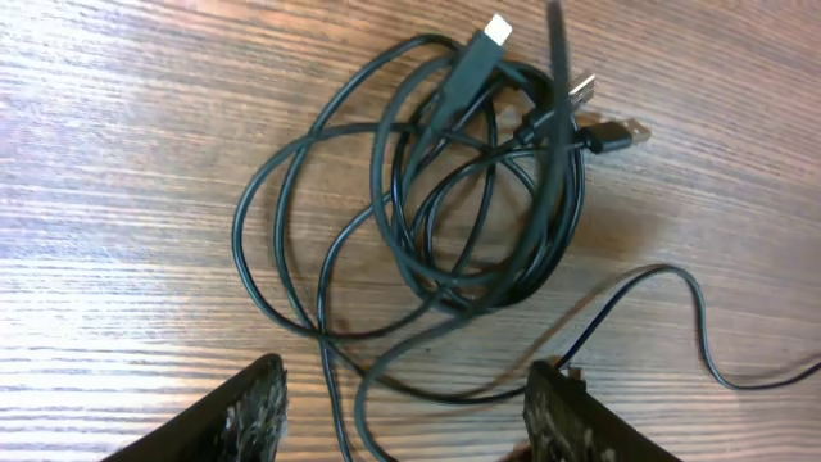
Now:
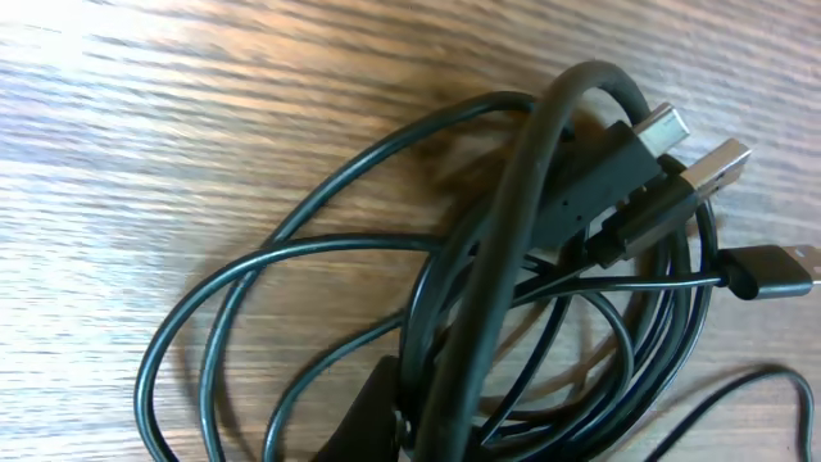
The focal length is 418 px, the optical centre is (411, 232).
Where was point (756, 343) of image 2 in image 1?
[650, 246]
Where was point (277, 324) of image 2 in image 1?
[320, 197]
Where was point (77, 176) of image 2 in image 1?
[216, 91]
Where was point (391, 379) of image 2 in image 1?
on the gripper
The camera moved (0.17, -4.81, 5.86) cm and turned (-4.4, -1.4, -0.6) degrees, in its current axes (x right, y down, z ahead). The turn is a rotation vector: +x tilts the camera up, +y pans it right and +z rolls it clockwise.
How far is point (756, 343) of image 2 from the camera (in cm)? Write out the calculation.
Same point in image 1: (650, 246)
Lens distortion: small
With the camera's turn undone = (650, 246) rotated by (4.4, 1.4, 0.6) degrees = (664, 216)
Disparity in y = 216 - 343 = -127 px
Pixels from centre = 216 - 232 = -16 px
Depth = (focal length * move down - pixels from centre * move ahead) / disparity = (418 * (-4.81) - (-16) * 5.86) / (-127) = (-2010.58 - (-93.76)) / (-127) = -1916.82 / (-127) = 15.1 cm
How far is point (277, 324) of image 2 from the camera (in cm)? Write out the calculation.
Same point in image 1: (320, 197)
Lens distortion: small
With the camera's turn undone = (320, 197) rotated by (4.4, 1.4, 0.6) degrees = (330, 164)
Disparity in y = 164 - 324 = -160 px
Pixels from centre = 164 - 232 = -68 px
Depth = (focal length * move down - pixels from centre * move ahead) / disparity = (418 * (-4.81) - (-68) * 5.86) / (-160) = (-2010.58 - (-398.48)) / (-160) = -1612.1 / (-160) = 10.1 cm
